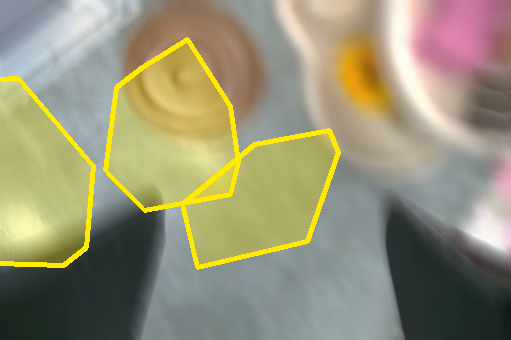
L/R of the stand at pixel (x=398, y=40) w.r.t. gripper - right
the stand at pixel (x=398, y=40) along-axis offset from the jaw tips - 12.4 cm
